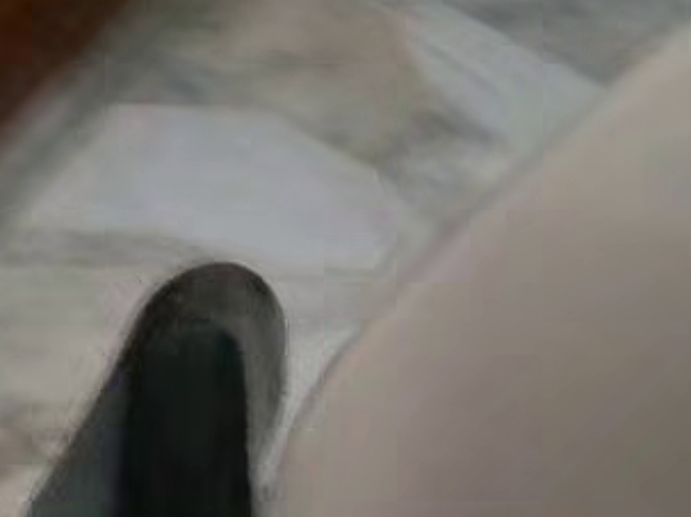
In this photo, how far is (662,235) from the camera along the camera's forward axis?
0.206ft

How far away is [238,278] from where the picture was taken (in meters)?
0.11

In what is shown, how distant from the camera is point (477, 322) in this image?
0.07 metres

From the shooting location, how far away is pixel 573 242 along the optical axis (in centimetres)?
6.6

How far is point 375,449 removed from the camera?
0.08 m

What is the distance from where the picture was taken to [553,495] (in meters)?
0.07

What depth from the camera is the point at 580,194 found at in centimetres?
6.7

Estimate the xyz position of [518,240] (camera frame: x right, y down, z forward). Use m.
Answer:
(0.012, -0.001, 0.070)

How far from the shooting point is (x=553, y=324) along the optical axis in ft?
0.21

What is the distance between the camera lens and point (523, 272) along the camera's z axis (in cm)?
6.8
